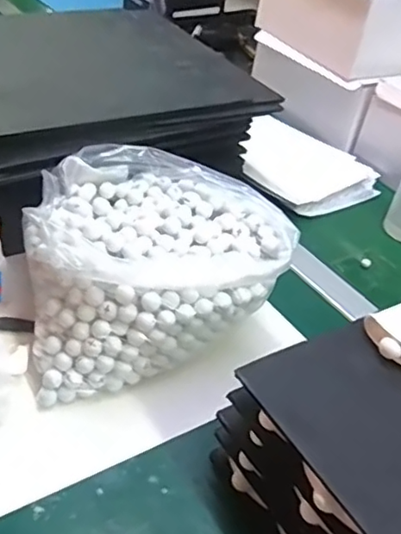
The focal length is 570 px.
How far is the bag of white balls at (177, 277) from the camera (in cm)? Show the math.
Edge pixels: (22, 238), (298, 238)
Actual size ≈ 26.7 cm
Size in pixels = 298 − 22 = 276 px
Distance from the camera = focal length × actual size ÷ size in pixels = 570 × 26.7 ÷ 276 = 55.1 cm
